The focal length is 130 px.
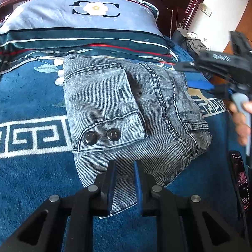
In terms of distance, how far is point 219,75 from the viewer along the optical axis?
0.468ft

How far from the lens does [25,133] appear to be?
137 millimetres

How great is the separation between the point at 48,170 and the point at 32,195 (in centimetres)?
3.7

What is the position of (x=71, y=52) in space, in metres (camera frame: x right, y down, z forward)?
(-0.144, -0.199, 0.279)

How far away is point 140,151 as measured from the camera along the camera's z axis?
12.8 centimetres

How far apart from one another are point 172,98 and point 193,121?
1.81 inches

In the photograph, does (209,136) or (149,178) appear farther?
(209,136)

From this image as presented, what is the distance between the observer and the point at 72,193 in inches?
4.58

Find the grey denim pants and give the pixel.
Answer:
[127,112]

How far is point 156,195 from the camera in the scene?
0.224 ft

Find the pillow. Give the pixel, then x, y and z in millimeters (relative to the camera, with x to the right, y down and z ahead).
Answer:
(77,25), at (-147, -309, 279)

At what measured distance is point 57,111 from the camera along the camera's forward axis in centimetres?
17.8

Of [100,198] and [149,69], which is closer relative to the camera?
[100,198]

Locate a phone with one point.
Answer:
(239,174)

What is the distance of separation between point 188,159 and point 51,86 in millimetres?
260

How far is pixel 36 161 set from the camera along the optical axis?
0.122 metres

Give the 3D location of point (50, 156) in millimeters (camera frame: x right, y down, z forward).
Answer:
(-92, 37, 133)

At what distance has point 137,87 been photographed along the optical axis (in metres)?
0.158

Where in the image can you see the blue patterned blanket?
[12, 174]

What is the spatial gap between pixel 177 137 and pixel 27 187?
0.624ft
